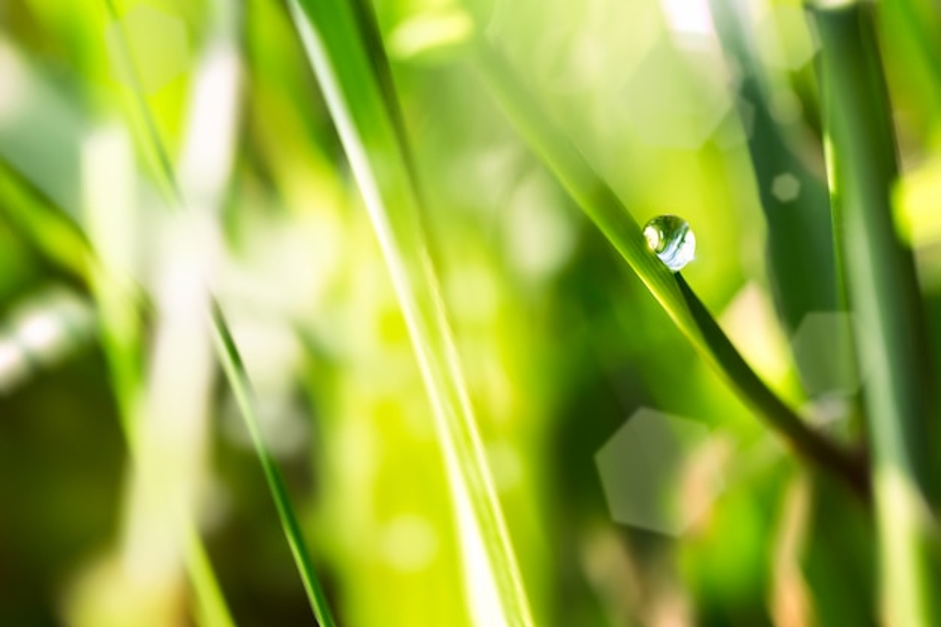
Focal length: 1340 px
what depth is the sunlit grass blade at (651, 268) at around 9.3 cm
